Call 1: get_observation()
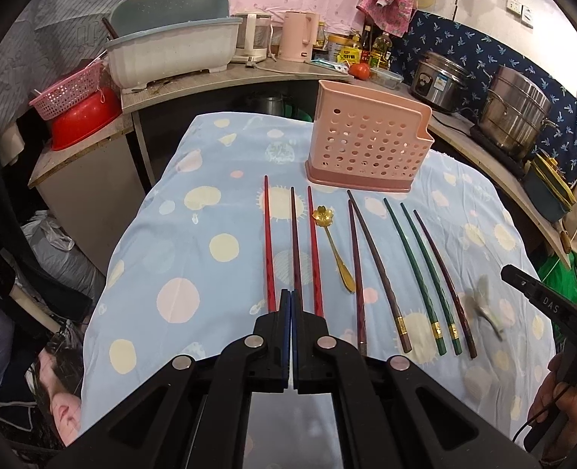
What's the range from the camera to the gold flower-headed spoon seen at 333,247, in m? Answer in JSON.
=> {"answer_m": 0.273}
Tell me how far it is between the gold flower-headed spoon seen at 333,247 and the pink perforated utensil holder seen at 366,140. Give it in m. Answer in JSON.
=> {"answer_m": 0.152}
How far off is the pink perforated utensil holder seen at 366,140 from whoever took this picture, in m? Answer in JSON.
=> {"answer_m": 0.286}
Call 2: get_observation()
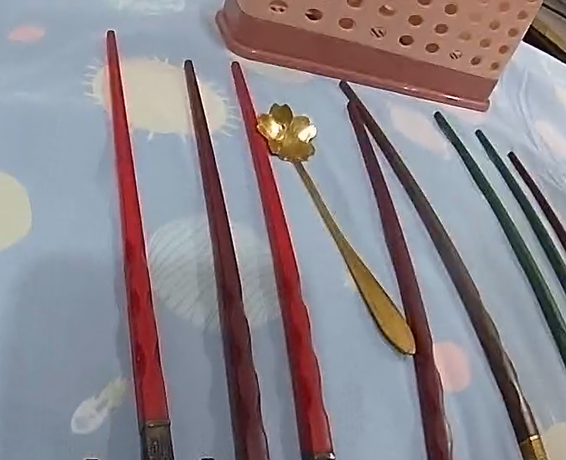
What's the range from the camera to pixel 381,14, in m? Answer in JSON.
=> {"answer_m": 0.267}
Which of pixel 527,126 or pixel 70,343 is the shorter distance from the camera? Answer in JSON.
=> {"answer": "pixel 70,343"}
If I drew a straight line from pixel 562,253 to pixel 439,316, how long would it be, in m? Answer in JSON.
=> {"answer_m": 0.120}
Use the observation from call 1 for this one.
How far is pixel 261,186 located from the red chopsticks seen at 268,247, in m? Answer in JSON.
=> {"answer_m": 0.104}
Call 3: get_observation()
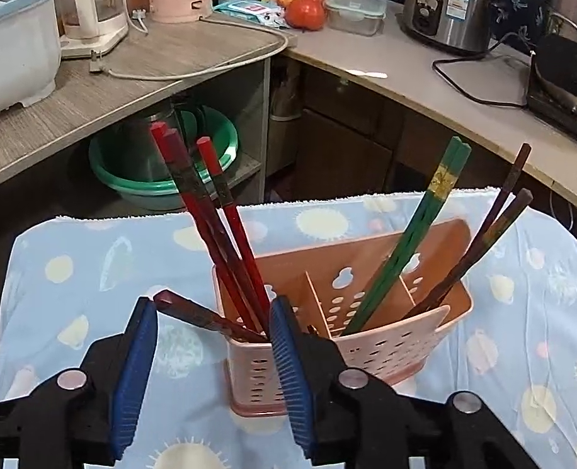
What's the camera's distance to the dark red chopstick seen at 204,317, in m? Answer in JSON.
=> {"answer_m": 0.158}
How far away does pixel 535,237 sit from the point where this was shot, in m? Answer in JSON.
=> {"answer_m": 0.441}
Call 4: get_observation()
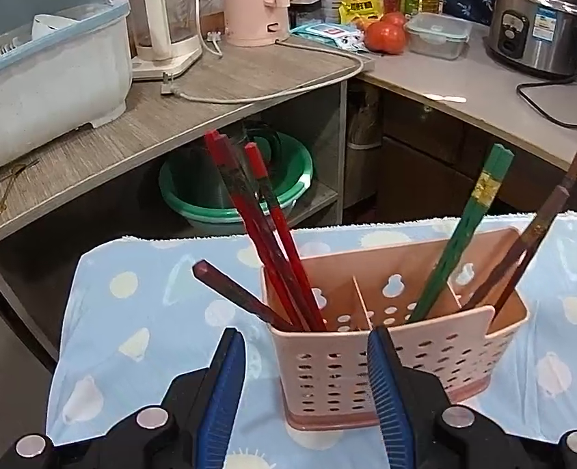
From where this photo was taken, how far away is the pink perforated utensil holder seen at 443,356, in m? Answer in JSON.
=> {"answer_m": 0.262}
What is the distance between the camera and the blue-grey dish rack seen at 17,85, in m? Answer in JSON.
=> {"answer_m": 0.463}
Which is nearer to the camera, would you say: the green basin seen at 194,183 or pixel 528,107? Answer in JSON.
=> {"answer": "pixel 528,107"}
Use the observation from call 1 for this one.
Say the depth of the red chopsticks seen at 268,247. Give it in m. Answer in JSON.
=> {"answer_m": 0.261}
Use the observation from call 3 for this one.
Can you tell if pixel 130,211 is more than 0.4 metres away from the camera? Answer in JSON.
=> {"answer": true}
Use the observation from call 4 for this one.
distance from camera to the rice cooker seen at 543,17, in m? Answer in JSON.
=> {"answer_m": 0.684}
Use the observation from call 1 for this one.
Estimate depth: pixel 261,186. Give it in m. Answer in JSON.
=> {"answer_m": 0.325}
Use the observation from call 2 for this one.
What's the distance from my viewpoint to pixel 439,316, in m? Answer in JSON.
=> {"answer_m": 0.186}
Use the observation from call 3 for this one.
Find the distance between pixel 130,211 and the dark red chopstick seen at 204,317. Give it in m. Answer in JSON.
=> {"answer_m": 0.727}
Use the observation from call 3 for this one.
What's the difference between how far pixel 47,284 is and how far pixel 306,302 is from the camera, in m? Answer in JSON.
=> {"answer_m": 0.077}
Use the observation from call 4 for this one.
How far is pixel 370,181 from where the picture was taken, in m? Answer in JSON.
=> {"answer_m": 1.107}
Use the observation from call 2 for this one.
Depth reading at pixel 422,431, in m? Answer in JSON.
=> {"answer_m": 0.151}
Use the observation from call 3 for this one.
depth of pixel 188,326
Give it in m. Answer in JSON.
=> {"answer_m": 0.341}
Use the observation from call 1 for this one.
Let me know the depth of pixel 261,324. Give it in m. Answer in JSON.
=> {"answer_m": 0.090}
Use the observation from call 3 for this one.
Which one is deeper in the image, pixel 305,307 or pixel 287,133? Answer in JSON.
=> {"answer": "pixel 287,133"}
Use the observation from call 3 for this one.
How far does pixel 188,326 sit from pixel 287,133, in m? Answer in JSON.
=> {"answer_m": 0.775}
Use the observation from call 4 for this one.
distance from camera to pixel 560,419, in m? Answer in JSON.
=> {"answer_m": 0.294}
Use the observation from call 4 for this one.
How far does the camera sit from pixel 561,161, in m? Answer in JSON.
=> {"answer_m": 0.555}
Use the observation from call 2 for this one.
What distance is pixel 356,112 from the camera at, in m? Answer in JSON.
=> {"answer_m": 0.260}
